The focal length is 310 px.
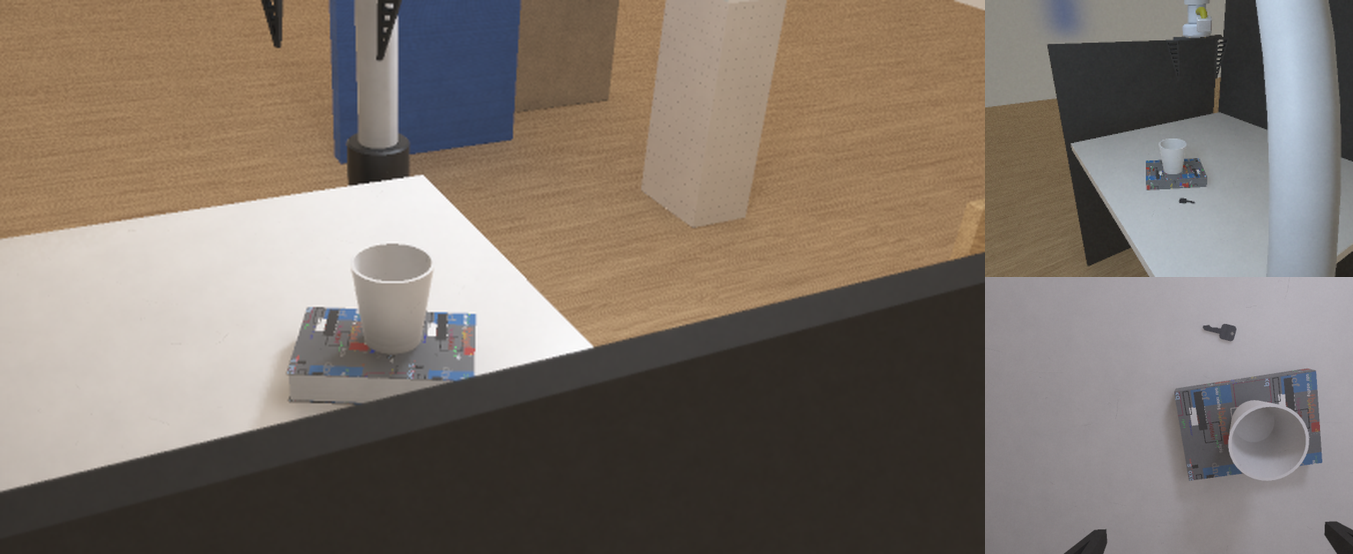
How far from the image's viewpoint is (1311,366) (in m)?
0.394

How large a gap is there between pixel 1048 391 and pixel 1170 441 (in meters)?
0.177

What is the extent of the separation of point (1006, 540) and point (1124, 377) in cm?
31.0

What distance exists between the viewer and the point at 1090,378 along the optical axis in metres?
0.424

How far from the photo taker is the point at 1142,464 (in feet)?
1.460

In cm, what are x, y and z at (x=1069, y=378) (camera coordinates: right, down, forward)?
(-13.1, -4.9, 42.7)

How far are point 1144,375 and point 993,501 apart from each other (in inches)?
11.50

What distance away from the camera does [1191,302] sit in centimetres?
39.1

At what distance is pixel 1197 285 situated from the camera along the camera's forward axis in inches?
15.18

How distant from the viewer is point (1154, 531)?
1.533 ft

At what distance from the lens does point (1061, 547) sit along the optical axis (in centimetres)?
48.7

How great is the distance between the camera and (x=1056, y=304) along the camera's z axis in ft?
1.334

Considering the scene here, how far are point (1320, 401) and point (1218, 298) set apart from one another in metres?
0.188

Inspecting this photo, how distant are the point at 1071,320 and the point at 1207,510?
0.317 metres

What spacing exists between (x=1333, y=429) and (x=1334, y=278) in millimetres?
191

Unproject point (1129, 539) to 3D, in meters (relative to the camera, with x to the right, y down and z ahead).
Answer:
(-0.058, 0.185, 0.474)

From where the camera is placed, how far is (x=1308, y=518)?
0.441m

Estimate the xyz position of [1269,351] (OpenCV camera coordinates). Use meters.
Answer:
(0.128, -0.082, 0.395)
